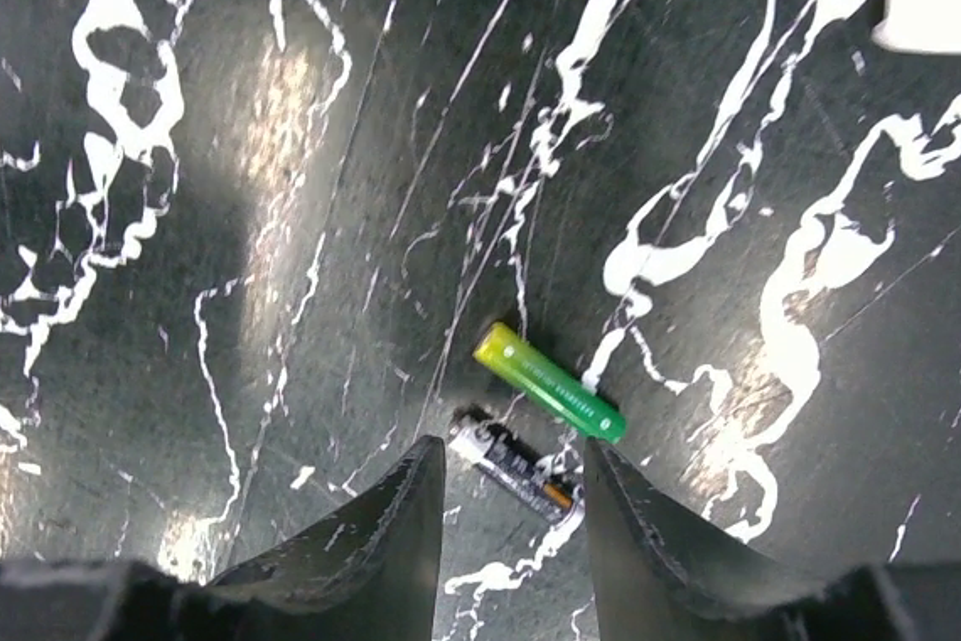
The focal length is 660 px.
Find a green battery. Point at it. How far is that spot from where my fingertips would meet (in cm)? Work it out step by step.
Where the fingertips would meet: at (516, 456), depth ≈ 14.9 cm
Green battery: at (501, 353), depth ≈ 16.1 cm
Ahead = object depth - fingertip depth = 16.1 - 14.9 = 1.2 cm
Right of the fingertips ≈ -0.4 cm
Down from the fingertips ≈ -2.3 cm
Total distance = √(ahead² + right² + down²) = √(1.2² + (-0.4)² + (-2.3)²) = 2.6 cm
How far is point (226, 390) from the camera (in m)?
0.176
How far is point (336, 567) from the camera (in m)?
0.078
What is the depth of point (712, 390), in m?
0.174
